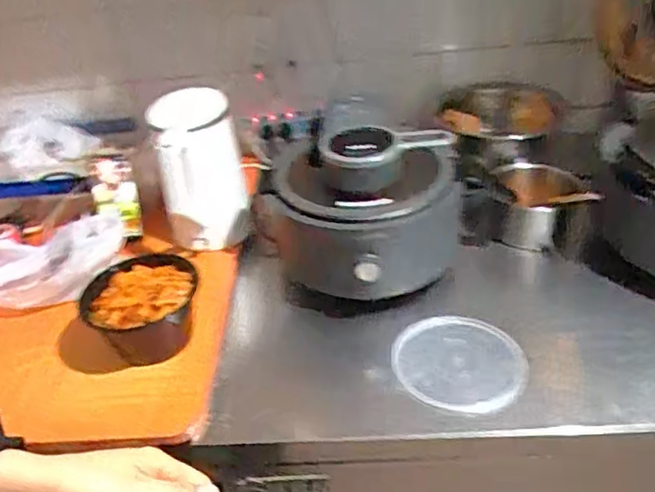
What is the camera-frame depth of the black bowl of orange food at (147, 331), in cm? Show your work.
Opposite edges: (78, 309), (191, 309)
True size across the line of sight ≈ 16.5 cm
Size in pixels = 191 - 78 = 113 px
Focal length ≈ 590 px
Depth = focal length × true size / size in pixels = 590 × 16.5 / 113 = 86.2 cm
